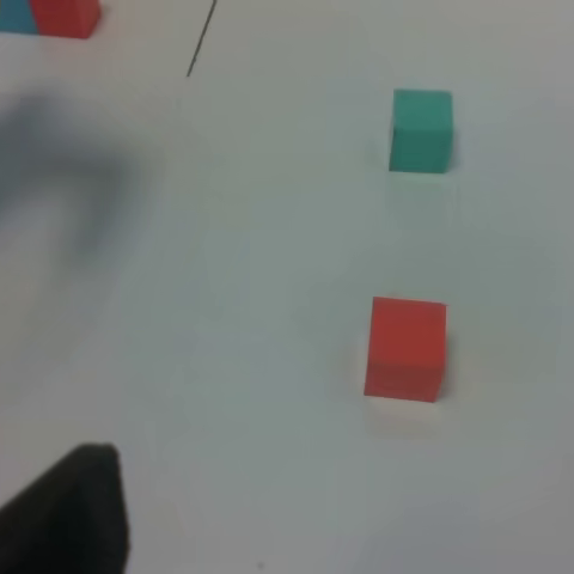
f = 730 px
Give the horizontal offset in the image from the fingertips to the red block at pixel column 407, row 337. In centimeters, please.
4.6cm right
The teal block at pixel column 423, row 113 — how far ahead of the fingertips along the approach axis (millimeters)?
approximately 407mm
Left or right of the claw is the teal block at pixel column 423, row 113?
right
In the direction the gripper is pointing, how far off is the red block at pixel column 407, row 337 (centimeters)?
approximately 24.0cm
